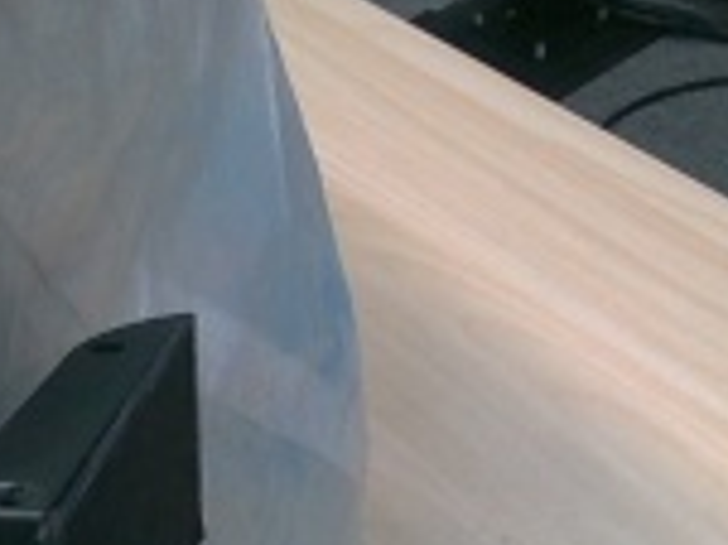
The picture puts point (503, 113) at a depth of 46 centimetres.
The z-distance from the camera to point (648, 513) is 31 centimetres.
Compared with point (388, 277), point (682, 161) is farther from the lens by 107 centimetres.
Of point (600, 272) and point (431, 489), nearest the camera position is point (431, 489).
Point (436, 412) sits 34 centimetres from the camera.
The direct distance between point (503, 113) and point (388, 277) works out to 11 centimetres.
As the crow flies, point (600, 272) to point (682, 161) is 115 centimetres.
